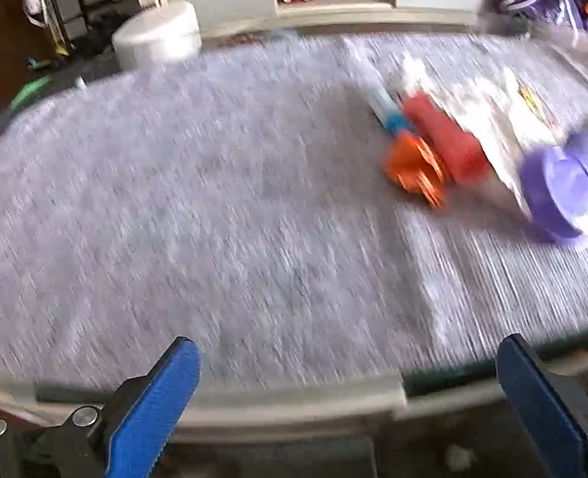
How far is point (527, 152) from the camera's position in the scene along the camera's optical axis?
0.207 meters

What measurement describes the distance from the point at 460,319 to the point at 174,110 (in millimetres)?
319

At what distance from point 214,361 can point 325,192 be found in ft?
0.435

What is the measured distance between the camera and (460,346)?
17.1 cm

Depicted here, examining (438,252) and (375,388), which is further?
(438,252)

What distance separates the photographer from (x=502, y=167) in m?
0.203

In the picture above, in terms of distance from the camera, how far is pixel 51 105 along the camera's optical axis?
42.0cm

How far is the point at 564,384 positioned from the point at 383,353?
114 millimetres

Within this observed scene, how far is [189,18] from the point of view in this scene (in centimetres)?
108.3

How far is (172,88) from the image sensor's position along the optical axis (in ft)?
1.223

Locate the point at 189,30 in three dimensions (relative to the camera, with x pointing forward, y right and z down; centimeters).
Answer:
(109.2, -38.9, -71.4)

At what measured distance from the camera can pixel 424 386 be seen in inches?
6.87

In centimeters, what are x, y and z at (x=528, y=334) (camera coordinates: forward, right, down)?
(16.7, 12.7, 5.4)

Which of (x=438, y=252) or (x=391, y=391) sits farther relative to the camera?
(x=438, y=252)

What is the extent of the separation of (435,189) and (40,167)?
39.1cm

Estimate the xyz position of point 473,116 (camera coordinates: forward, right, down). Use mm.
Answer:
(222, 123, -87)

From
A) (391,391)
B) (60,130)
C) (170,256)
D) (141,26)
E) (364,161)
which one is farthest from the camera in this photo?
(141,26)

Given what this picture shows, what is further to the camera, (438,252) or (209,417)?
(438,252)

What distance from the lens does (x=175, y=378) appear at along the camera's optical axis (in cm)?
9.9

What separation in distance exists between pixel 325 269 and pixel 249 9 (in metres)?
1.490

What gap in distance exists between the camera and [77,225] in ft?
0.865

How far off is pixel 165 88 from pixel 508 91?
0.351 meters

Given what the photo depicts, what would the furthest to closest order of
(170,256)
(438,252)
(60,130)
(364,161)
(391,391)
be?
(60,130)
(364,161)
(170,256)
(438,252)
(391,391)
